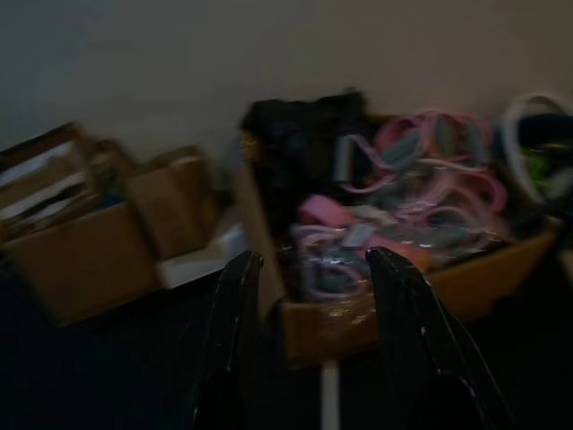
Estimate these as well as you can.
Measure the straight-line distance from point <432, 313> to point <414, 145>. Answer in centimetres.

63.0 cm

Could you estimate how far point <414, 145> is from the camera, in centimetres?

65.7 cm

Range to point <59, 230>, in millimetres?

769 mm

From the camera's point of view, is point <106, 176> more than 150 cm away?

No

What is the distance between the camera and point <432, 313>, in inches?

3.0 in

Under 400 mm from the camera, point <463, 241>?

No

